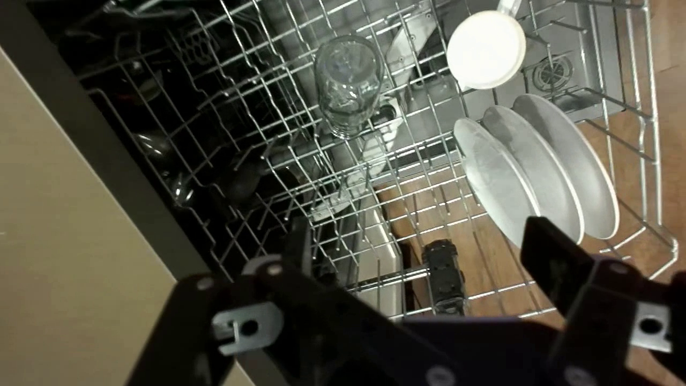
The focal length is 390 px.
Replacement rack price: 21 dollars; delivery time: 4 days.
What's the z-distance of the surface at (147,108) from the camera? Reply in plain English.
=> Relative to the camera, the surface at (147,108) sits at a depth of 49.9 centimeters.
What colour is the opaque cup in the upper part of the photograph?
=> The opaque cup is white.
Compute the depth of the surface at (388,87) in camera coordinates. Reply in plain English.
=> The camera is separated from the surface at (388,87) by 56.4 centimeters.
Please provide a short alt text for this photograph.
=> A robotic gripper is positioned above an open dishwasher whose wire rack holds three plates, a cup and a clear glass vessel.
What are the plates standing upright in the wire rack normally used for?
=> They are normally used for serving and holding food.
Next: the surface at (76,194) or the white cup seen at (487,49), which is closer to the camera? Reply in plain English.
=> In this photo, of the surface at (76,194) and the white cup seen at (487,49), the one closer to the camera is the surface at (76,194).
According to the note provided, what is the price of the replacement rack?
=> 21 dollars
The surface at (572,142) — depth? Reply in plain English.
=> The camera sees the surface at (572,142) at a depth of 40.7 centimeters.
